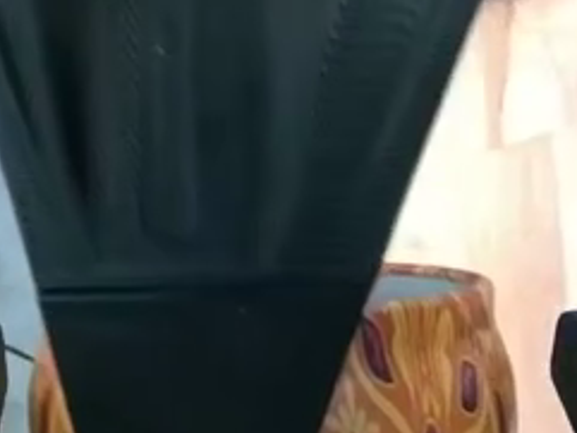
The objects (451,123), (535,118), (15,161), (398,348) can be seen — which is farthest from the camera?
(451,123)

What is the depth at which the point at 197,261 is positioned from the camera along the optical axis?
2.50 inches

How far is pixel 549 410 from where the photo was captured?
1.514 feet

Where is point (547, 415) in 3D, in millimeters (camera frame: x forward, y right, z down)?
(461, 146, 113)

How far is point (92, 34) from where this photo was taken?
6.1 centimetres

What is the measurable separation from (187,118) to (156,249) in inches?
0.44

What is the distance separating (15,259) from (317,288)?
9.623ft

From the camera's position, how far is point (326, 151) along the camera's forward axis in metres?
0.062

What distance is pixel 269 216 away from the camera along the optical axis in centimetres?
6.3

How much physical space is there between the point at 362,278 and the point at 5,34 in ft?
0.113

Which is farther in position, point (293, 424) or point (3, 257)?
point (3, 257)

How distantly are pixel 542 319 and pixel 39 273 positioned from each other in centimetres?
46.6

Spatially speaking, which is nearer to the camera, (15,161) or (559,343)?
(15,161)

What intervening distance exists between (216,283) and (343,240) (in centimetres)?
1.1

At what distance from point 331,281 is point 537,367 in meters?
0.445

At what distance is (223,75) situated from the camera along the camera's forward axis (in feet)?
0.205

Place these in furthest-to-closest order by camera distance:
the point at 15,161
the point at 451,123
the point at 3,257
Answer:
the point at 3,257
the point at 451,123
the point at 15,161

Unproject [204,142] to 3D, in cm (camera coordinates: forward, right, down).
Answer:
(6.3, -0.7, -0.6)

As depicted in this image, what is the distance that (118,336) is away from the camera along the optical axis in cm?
6.4

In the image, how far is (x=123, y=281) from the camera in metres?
0.063

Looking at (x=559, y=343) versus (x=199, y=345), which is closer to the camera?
(x=199, y=345)

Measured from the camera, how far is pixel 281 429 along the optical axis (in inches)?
2.64

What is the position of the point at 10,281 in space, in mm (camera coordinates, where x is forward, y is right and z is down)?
(2781, -1031, 241)
